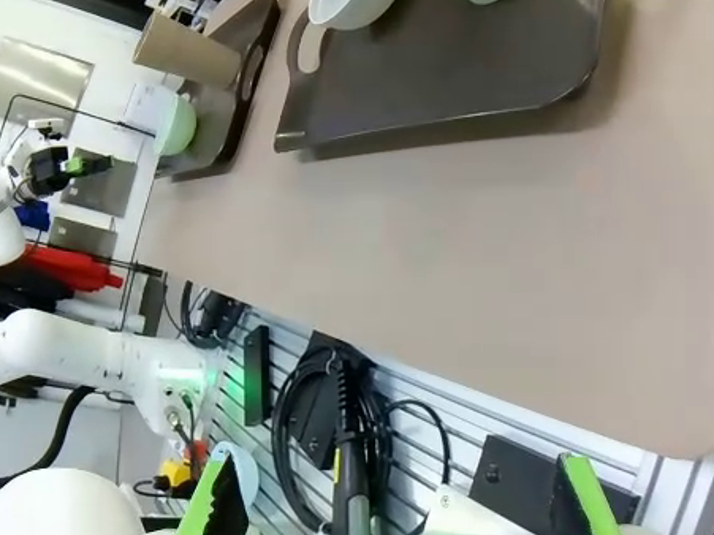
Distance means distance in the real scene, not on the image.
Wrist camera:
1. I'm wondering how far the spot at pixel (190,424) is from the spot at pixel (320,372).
~40.4 centimetres
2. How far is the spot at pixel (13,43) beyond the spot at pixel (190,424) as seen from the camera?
~267.5 centimetres
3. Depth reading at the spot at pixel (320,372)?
~69.7 centimetres
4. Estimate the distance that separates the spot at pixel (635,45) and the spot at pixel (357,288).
~27.4 centimetres
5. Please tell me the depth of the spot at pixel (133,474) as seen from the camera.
~370.8 centimetres
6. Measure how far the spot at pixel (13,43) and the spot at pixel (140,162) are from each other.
~145.1 centimetres
